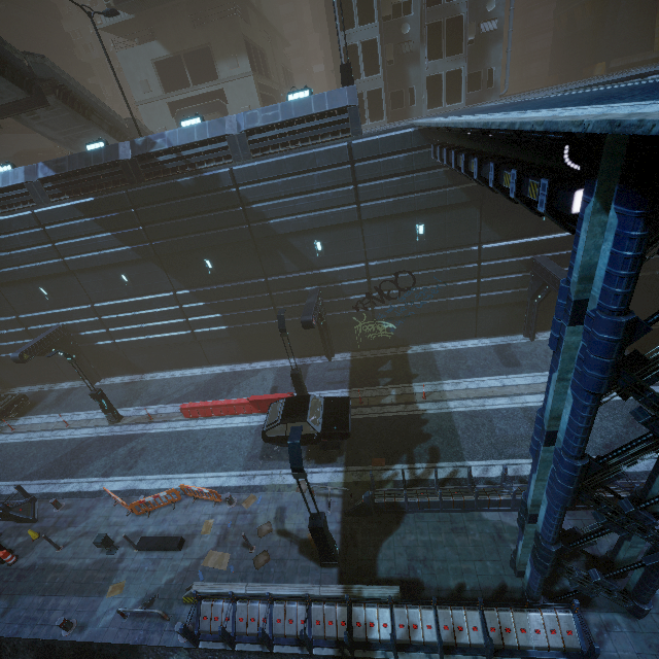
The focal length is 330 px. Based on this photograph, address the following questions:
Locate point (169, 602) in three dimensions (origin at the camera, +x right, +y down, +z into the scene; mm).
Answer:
(-5478, 9353, 11273)

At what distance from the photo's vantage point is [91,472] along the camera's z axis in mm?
17094

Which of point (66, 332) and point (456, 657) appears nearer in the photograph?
point (456, 657)

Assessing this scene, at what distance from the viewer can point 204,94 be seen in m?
31.3

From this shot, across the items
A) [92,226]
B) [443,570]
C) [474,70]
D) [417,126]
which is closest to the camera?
[443,570]

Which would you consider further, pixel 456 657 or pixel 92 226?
pixel 92 226

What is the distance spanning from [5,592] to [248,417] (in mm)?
11057

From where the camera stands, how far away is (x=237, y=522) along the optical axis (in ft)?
43.5

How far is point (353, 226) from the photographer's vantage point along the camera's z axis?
1752cm

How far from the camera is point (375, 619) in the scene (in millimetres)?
9383

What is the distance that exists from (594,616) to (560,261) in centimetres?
1497

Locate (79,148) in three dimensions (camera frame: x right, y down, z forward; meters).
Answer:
(-18.86, -13.65, 24.89)

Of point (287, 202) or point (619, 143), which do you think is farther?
point (287, 202)

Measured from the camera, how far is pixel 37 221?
18797 millimetres

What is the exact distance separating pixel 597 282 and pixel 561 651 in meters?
9.98

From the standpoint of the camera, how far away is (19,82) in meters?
17.6

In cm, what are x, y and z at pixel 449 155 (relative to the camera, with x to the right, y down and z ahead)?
(443, -640, 1216)

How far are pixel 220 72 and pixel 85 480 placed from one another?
34.1m

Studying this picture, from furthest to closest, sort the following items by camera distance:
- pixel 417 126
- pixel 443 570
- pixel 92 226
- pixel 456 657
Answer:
1. pixel 92 226
2. pixel 417 126
3. pixel 443 570
4. pixel 456 657

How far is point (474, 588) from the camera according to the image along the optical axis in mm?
10023

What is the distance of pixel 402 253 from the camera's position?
18078 millimetres

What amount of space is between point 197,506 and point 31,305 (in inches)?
741

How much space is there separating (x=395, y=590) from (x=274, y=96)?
4426 centimetres
